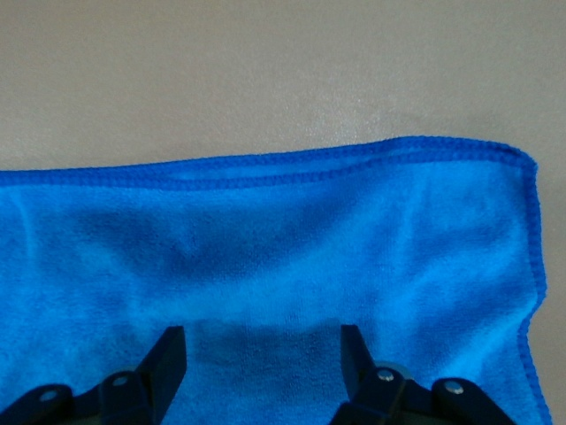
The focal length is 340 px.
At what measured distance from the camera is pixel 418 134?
152 mm

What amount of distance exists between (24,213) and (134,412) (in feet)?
0.38

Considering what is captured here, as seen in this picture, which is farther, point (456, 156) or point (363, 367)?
point (456, 156)

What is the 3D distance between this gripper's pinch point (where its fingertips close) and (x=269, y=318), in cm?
1.4

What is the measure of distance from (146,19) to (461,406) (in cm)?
18.2

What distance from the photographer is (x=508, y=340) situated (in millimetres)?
155

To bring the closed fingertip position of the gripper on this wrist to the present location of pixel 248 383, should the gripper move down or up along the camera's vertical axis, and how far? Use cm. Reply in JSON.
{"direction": "down", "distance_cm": 2.0}

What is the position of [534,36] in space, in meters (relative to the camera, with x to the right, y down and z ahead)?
(0.110, -0.078, 0.149)

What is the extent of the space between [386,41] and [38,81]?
0.501 feet

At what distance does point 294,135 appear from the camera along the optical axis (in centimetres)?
15.2

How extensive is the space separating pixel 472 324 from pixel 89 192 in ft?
0.60

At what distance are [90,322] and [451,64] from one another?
0.20 m

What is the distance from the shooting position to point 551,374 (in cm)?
16.3

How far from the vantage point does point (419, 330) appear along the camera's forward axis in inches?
6.14

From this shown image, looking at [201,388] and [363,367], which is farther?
[201,388]

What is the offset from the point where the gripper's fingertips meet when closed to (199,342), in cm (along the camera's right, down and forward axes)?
(-2.9, 0.0, -0.5)

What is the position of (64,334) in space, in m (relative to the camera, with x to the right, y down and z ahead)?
(-0.103, 0.056, 0.158)

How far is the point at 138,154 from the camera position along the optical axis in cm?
15.2

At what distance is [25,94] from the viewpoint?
0.486ft

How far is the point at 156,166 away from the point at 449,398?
0.14 m

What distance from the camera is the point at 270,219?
153 millimetres

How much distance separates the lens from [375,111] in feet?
0.50

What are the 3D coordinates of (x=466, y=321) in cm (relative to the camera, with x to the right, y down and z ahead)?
(8.2, 4.9, 15.3)

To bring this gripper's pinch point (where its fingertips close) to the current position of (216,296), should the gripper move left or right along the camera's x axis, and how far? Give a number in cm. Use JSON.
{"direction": "left", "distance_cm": 2.0}

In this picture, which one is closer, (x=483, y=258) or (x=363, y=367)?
(x=363, y=367)
